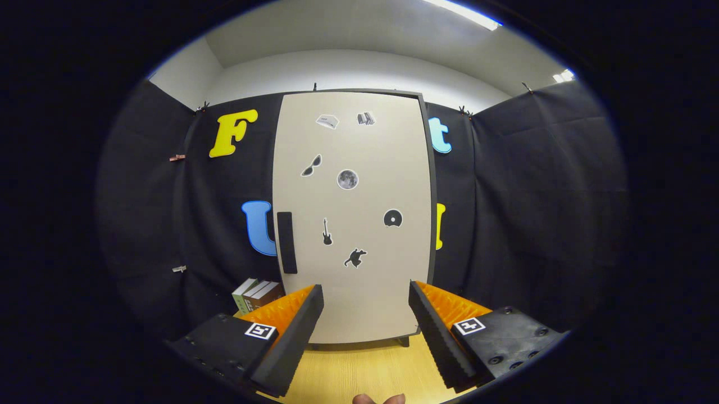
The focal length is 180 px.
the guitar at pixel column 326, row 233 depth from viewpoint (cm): 32
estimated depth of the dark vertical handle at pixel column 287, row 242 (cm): 30
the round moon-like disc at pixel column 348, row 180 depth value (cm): 33
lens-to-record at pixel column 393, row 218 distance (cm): 35
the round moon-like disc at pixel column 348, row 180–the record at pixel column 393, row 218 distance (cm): 12
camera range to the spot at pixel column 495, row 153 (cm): 87
